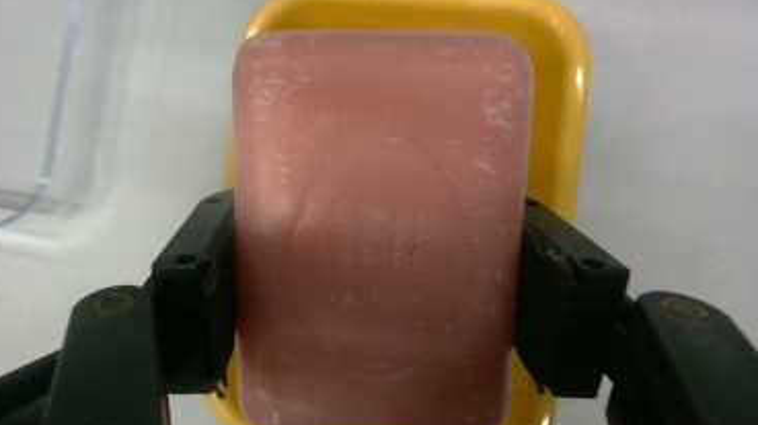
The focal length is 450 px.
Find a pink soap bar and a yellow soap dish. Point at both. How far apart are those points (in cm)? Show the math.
Pink soap bar: at (381, 224), depth ≈ 6.8 cm
Yellow soap dish: at (565, 70), depth ≈ 11.3 cm
Difference across the image ≈ 6.5 cm
Depth difference = 11.3 − 6.8 = 4.5 cm
Straight-line distance = √(difference across the image² + depth difference²) = √(6.5² + 4.5²) = 7.9 cm
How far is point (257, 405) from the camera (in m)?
0.076
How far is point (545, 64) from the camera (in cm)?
11.8
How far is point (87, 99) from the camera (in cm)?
17.0
